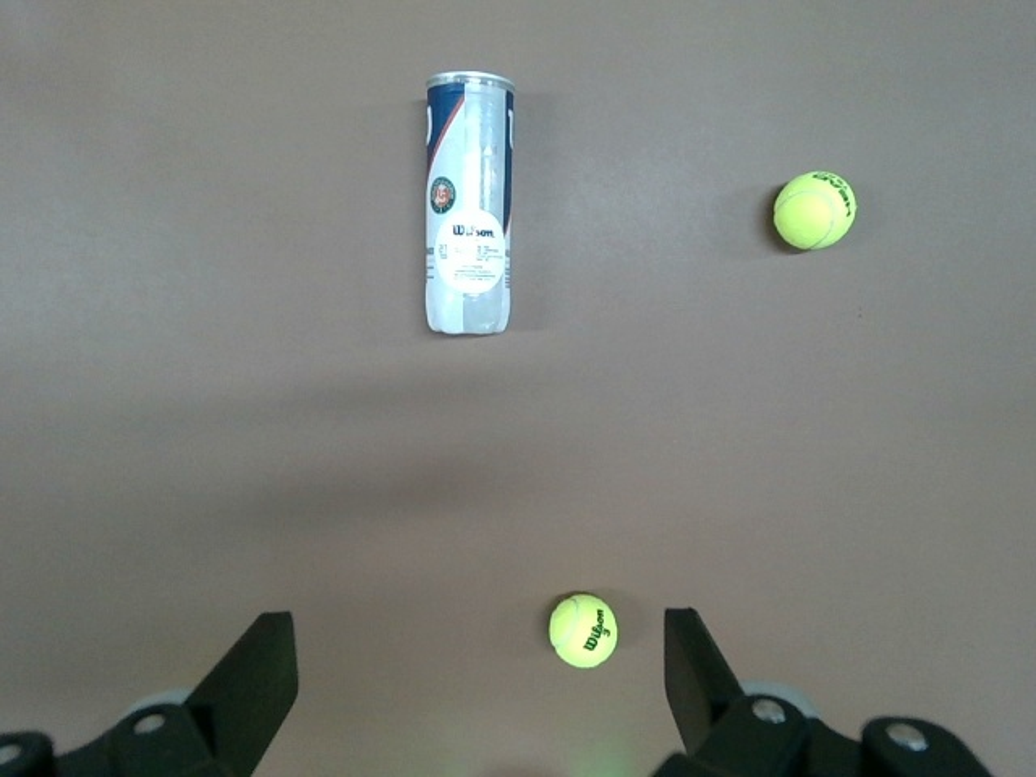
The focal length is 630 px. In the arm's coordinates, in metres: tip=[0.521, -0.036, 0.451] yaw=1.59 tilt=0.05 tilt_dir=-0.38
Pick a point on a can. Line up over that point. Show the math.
Can: at (470, 141)
Where the gripper would land: (515, 376)
Offset right in the picture: about -0.033 m
Offset up in the picture: about 0.206 m
Picture right, in the arm's axes = (cos(yaw), sin(yaw)) = (cos(1.59), sin(1.59)) = (-0.019, 1.000)
Picture up, in the arm's axes = (-sin(yaw), cos(yaw)) = (-1.000, -0.019)
Move = offset right * picture right + offset up * picture up = -0.033 * (-0.019, 1.000) + 0.206 * (-1.000, -0.019) = (-0.205, -0.037) m
New position = tip + move = (0.521, -0.036) + (-0.205, -0.037) = (0.316, -0.073) m
Length of the move = sqrt((-0.205)^2 + (-0.037)^2) = 0.208 m
Lined up to begin with (within 0.02 m)? 0.208 >= 0.02, so no
